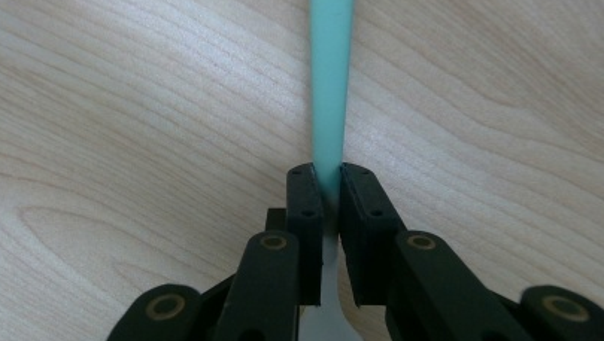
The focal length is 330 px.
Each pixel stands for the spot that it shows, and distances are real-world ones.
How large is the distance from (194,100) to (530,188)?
13.6cm

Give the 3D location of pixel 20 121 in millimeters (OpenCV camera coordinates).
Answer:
(-103, -18, 117)

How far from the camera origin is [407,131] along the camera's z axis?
126mm

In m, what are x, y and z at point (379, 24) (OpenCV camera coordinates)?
(0.029, -0.056, 0.123)

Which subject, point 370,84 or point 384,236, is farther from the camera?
point 370,84

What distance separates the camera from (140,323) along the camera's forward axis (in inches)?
2.03

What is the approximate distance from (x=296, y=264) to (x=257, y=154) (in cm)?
6.6

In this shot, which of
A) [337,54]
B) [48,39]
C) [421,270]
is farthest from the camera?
[48,39]

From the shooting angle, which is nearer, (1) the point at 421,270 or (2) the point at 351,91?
(1) the point at 421,270

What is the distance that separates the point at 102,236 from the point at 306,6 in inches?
4.55

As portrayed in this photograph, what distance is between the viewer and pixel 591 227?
132mm

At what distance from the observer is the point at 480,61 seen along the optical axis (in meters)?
0.126

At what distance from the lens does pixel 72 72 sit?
117 millimetres

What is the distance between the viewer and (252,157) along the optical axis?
123 millimetres

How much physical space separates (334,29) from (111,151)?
3.65 inches

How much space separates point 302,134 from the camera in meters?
0.123

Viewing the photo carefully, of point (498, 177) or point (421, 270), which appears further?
point (498, 177)

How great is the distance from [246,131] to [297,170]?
0.106 ft

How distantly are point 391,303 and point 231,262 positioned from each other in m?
0.068

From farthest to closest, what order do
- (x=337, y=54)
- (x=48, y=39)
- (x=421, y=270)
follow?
(x=48, y=39) → (x=337, y=54) → (x=421, y=270)

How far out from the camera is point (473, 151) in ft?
0.419

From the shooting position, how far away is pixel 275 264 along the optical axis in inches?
2.51

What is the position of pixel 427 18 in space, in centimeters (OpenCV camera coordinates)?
(4.8, -5.8, 12.4)
